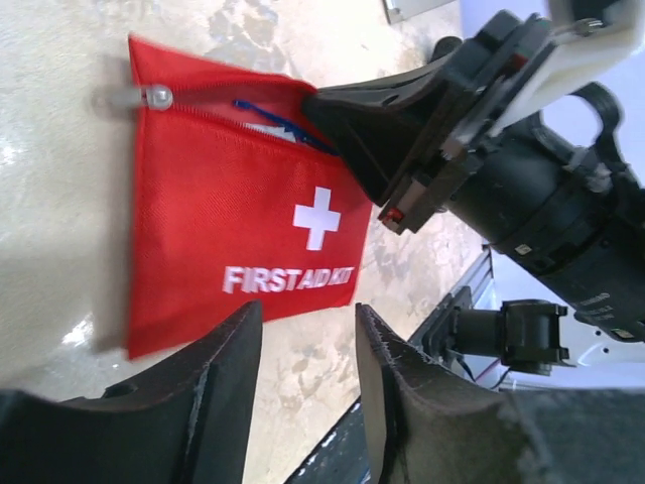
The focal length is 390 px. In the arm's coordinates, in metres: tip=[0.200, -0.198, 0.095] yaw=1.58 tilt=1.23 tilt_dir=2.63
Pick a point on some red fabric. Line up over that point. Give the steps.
Red fabric: pixel (220, 186)
Where the gripper would land: (185, 304)
Error right in the picture ≈ 0.007 m
Error up in the picture ≈ 0.058 m
Picture right, in the arm's axes = (cos(yaw), sin(yaw)) = (cos(1.58), sin(1.58)) = (-0.009, 1.000)
Picture up, in the arm's axes = (-sin(yaw), cos(yaw)) = (-1.000, -0.009)
Move = error right · picture right + error up · picture up = 0.007 · (-0.009, 1.000) + 0.058 · (-1.000, -0.009) = (-0.058, 0.006) m
Target = tip + move = (0.200, -0.198) + (-0.058, 0.006) = (0.142, -0.192) m
Length of the move = √((-0.058)² + 0.006²) = 0.058 m
Lined up already (within 0.02 m)? 0.058 ≥ 0.02, so no
